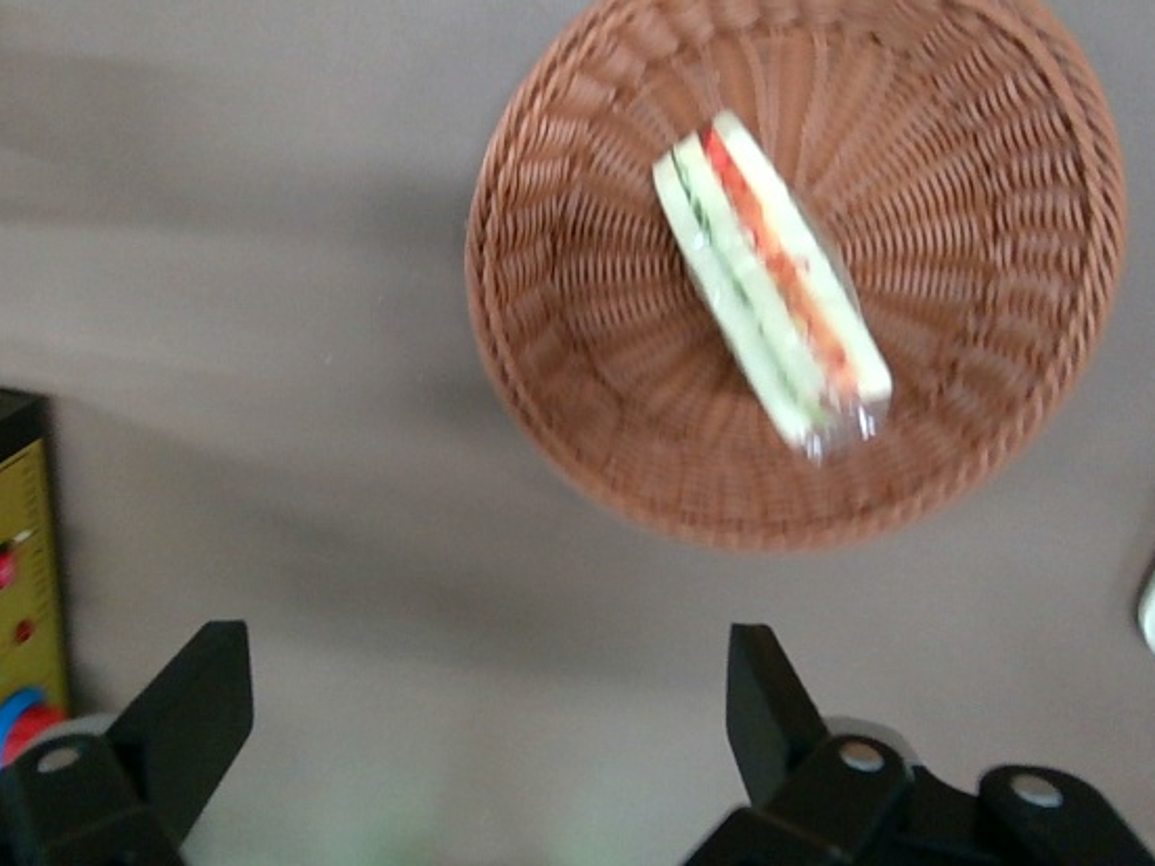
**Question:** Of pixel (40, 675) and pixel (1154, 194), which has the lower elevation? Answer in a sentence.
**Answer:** The one that's lower is pixel (1154, 194).

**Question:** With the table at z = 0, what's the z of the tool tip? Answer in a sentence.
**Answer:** The fingertips are 29.2 cm off the table.

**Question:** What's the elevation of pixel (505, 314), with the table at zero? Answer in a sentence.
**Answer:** Pixel (505, 314) is 4.4 cm above the table.

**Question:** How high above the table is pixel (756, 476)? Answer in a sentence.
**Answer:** Measured up from the table, pixel (756, 476) is at 2.3 cm.

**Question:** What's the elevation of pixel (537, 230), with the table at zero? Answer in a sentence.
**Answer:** Measured up from the table, pixel (537, 230) is at 2.2 cm.

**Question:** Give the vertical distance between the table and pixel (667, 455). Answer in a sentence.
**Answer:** Pixel (667, 455) is 2.4 cm above the table.

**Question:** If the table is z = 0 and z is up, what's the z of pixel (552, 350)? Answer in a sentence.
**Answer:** Measured up from the table, pixel (552, 350) is at 2.3 cm.

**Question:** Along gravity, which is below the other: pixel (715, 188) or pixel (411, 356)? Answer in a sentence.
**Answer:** Of pixel (715, 188) and pixel (411, 356), pixel (411, 356) is lower.

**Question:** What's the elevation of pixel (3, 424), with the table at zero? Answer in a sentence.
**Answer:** Measured up from the table, pixel (3, 424) is at 4.3 cm.

